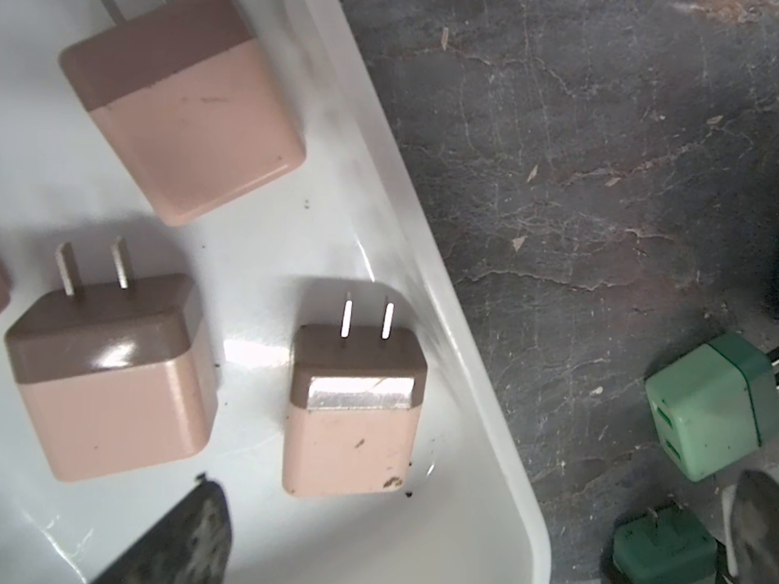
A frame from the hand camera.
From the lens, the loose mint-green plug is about 0.223 m away.
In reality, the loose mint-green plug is 0.054 m wide.
